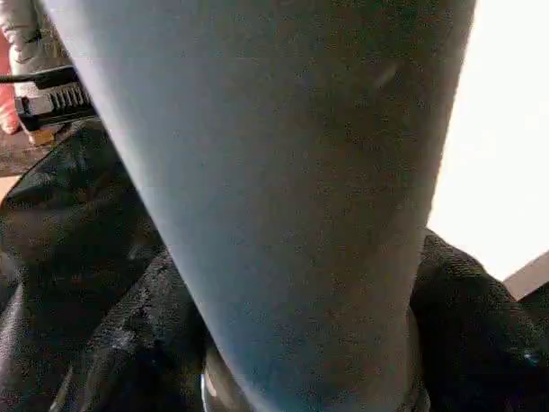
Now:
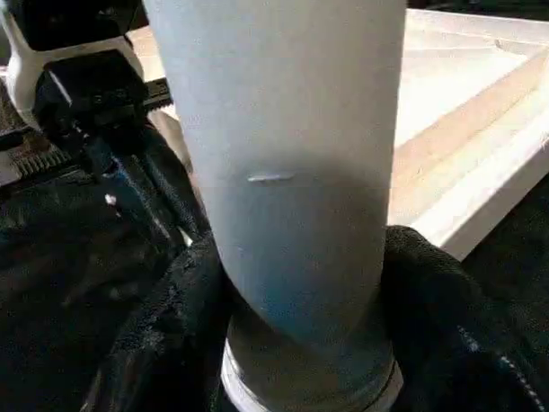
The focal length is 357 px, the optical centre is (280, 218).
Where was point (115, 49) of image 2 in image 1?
out of view
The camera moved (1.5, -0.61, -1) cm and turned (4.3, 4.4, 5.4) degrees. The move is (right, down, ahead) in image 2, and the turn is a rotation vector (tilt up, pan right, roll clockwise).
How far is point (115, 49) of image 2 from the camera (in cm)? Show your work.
Match in image 1: out of view, so can't triangulate
Estimated depth ≈ 18.6 cm
